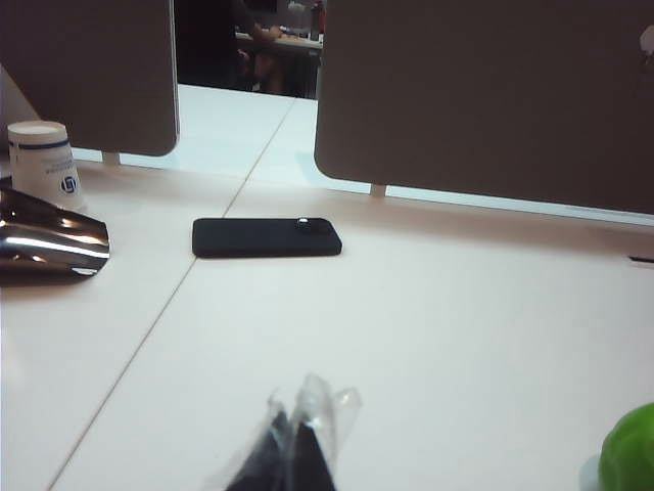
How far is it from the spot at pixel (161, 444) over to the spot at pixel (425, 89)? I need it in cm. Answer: 51.7
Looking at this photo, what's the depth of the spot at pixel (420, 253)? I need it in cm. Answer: 54.3
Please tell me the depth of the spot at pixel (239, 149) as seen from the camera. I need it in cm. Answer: 82.9
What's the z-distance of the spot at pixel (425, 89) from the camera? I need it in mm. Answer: 614
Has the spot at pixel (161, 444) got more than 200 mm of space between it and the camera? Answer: yes
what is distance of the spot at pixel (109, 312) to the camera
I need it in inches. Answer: 15.2
